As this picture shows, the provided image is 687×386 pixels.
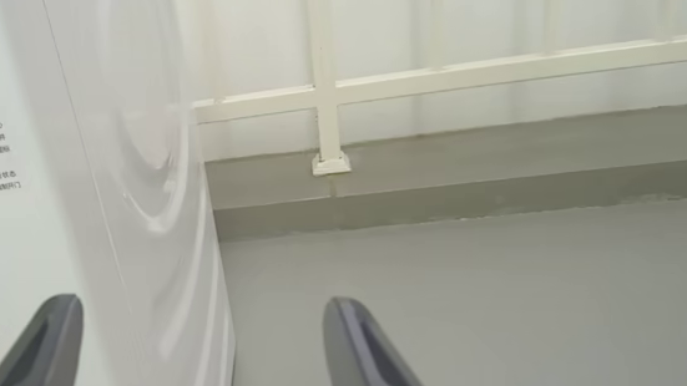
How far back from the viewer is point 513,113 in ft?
4.665

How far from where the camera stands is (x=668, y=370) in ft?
2.698

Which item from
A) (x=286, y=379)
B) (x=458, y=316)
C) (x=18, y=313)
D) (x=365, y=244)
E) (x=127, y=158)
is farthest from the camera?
(x=365, y=244)

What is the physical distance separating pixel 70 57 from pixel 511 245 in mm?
902

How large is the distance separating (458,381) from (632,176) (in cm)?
58.1

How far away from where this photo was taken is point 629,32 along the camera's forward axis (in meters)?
1.327

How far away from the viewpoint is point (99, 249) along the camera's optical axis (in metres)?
0.347

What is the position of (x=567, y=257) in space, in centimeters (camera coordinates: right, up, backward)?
(33.8, -10.5, -107.5)

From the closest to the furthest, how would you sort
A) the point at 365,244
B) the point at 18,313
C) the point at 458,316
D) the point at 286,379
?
the point at 18,313
the point at 286,379
the point at 458,316
the point at 365,244

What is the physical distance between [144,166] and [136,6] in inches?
5.36

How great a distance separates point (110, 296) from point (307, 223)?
2.786 feet

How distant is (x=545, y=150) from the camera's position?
1295 mm

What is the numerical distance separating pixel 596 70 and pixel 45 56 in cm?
115.8

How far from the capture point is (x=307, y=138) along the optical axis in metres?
1.370

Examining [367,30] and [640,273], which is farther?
[367,30]

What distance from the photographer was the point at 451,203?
120.8 centimetres

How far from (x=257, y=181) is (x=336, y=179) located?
160 millimetres

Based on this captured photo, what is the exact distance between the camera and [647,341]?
0.873 metres

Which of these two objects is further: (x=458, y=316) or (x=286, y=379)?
(x=458, y=316)

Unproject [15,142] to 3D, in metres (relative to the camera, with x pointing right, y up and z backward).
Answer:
(-0.162, 0.027, -0.284)

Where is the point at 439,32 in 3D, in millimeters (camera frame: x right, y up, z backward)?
(164, 295, -1274)

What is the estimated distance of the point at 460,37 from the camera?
131.1 centimetres
